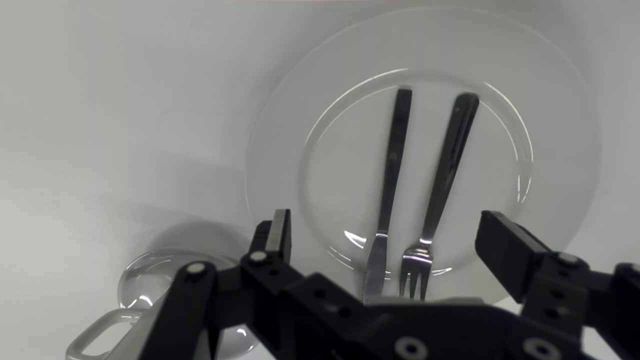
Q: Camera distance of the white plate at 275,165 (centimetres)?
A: 26.8 cm
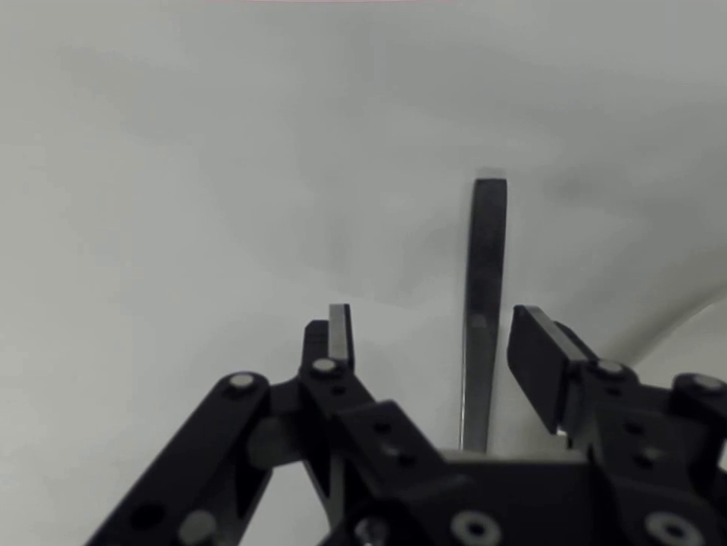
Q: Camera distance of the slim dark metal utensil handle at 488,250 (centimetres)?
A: 17.8 cm
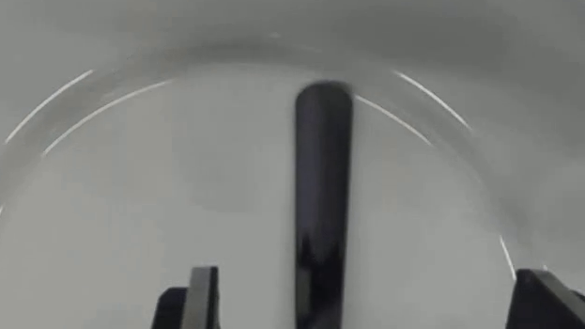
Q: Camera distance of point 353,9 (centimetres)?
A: 18.4 cm
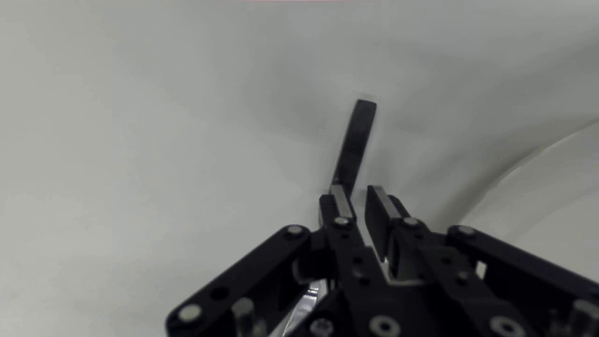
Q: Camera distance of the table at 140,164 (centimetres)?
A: 16.9 cm
